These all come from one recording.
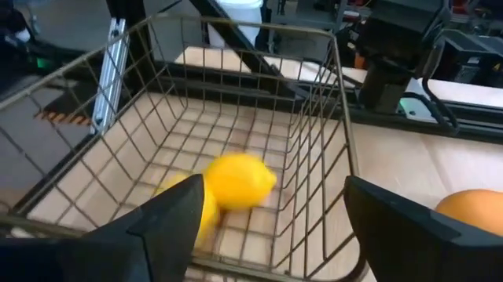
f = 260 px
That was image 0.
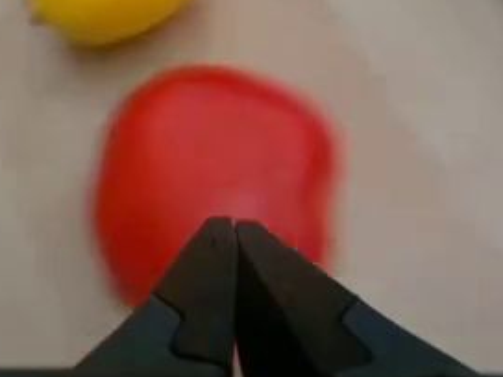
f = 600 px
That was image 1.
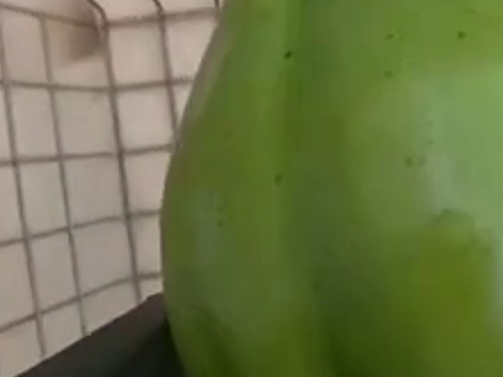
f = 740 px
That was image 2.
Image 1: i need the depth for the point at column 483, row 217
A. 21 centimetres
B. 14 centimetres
A
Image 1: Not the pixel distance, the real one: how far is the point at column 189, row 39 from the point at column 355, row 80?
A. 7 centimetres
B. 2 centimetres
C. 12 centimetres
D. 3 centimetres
A
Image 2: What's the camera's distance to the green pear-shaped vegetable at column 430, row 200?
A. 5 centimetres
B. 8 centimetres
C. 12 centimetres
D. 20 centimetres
B
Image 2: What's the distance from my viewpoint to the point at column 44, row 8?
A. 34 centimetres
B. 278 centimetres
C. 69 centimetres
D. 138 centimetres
A
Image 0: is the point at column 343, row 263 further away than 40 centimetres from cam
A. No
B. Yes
A
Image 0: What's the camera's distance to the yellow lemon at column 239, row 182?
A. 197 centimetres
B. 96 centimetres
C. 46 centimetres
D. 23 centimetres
D
